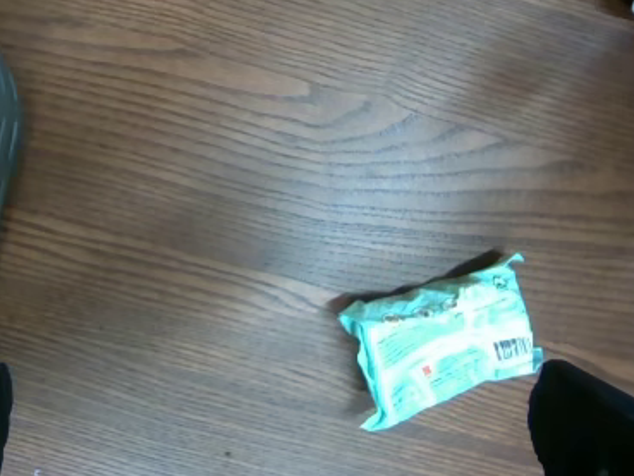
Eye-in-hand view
Compute the depth of the teal pack in camera coordinates. Answer in cm.
Answer:
Approximately 33.4 centimeters
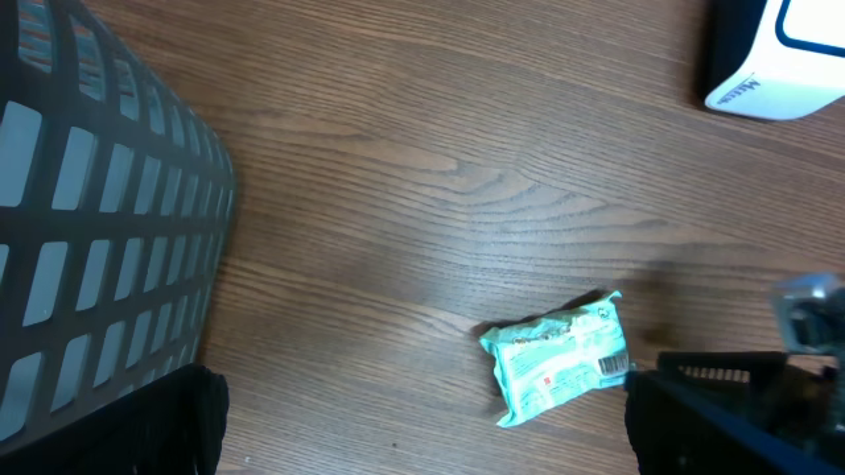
Compute the depth of the white barcode scanner in camera coordinates. Answer in cm.
Answer:
Approximately 31.0 centimeters
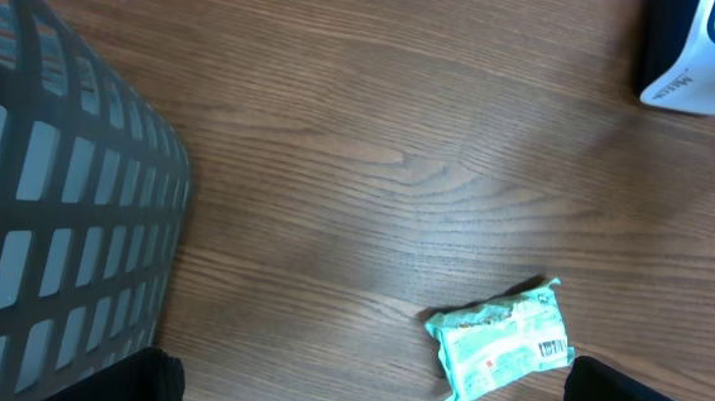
Compute the depth of the white barcode scanner in camera coordinates. Answer in cm.
Answer:
Approximately 30.2 centimeters
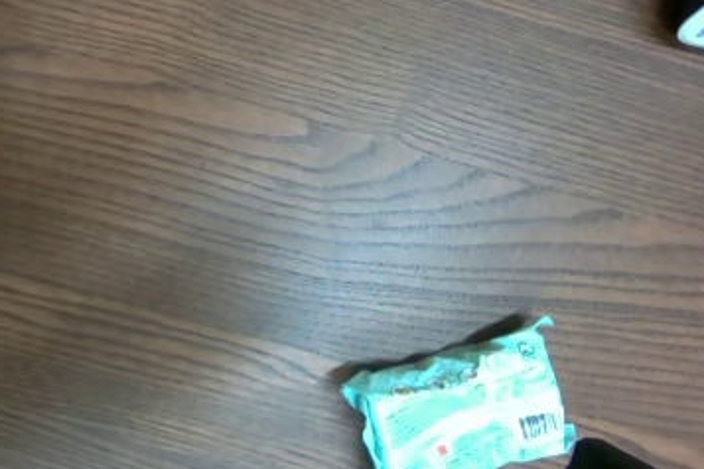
Compute the depth of the teal pack in camera coordinates. Answer in cm.
Answer:
Approximately 33.4 centimeters
